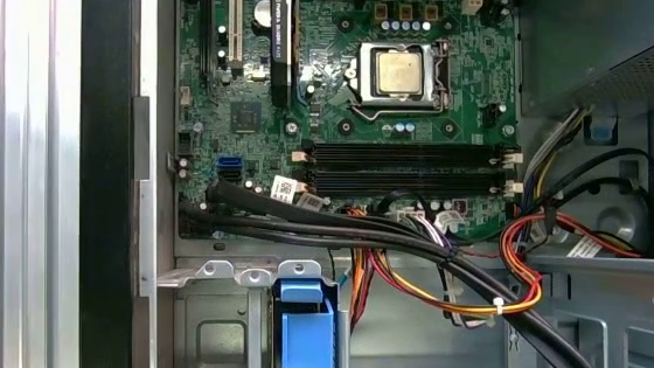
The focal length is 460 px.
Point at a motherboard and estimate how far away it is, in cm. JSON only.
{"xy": [347, 80], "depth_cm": 32.9}
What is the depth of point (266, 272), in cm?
18.5
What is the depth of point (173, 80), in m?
0.325
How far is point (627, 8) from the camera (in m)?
0.240
